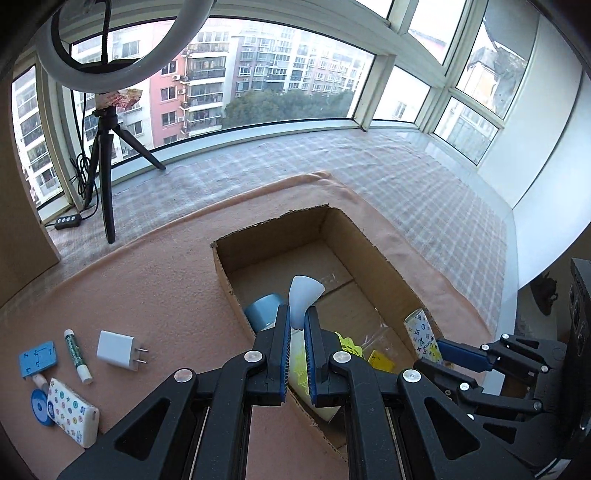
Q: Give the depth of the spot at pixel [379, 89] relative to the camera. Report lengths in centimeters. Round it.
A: 70 centimeters.
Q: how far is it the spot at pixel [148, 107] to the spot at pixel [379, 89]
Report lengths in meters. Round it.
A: 0.81 meters.
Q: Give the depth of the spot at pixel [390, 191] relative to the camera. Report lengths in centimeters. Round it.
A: 54 centimeters.
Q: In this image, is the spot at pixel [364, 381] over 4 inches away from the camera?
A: No.
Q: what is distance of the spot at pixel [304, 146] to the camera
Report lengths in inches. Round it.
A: 23 inches.
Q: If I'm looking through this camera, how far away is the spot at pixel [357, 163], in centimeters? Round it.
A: 60 centimeters.
